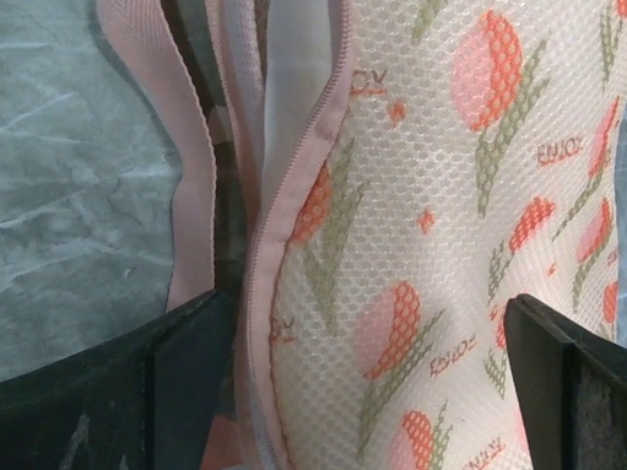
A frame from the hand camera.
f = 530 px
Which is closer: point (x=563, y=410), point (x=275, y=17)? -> point (x=563, y=410)
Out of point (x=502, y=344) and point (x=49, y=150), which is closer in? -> point (x=49, y=150)
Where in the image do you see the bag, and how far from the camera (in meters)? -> (x=437, y=253), 0.155 m
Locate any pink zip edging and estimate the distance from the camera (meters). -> (x=282, y=205), 0.143 m
